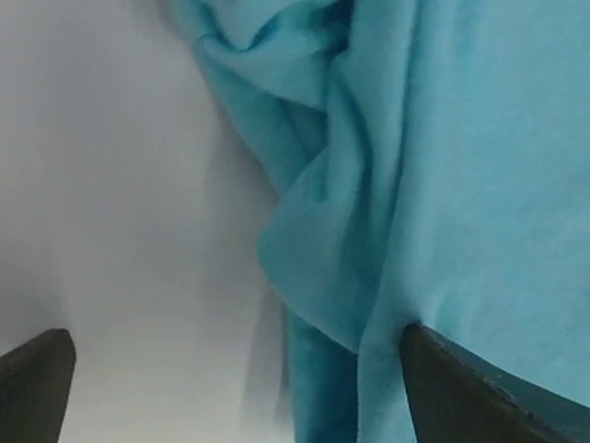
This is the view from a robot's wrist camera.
Going by depth from the camera, is the spot at <531, 437> the nearer one relative to the spot at <420, 412>? (yes/no)
Answer:
yes
Going by depth from the camera, is the spot at <312, 65> the nearer one relative to the spot at <260, 195>? (yes/no)
Answer:
yes
Going by depth from the camera, is the spot at <242, 307> the nearer one relative to the spot at <95, 96>? (yes/no)
Answer:
no
Where along the depth axis is the spot at <140, 431>, counting from the camera? Use inches.
Answer:
6.2 inches
For the log: distance between the spot at <420, 412> and the spot at <260, 195>? Use inches.
Answer:
2.7 inches
